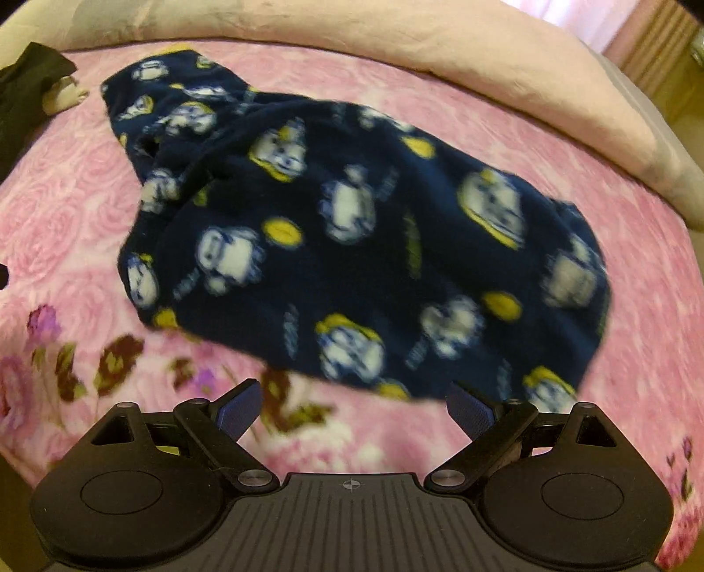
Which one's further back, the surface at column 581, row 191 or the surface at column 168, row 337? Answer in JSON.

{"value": "surface at column 581, row 191"}

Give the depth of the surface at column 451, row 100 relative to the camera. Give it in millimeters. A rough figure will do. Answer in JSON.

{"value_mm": 440}

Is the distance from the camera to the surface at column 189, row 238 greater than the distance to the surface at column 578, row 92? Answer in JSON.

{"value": false}

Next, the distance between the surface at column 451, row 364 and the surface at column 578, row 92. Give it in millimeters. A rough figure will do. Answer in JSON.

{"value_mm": 585}

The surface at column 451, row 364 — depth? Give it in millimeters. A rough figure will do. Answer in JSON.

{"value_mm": 258}

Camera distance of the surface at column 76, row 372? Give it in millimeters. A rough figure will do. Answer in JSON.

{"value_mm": 223}

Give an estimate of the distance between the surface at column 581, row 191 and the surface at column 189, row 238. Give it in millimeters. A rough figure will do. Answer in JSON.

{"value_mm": 554}

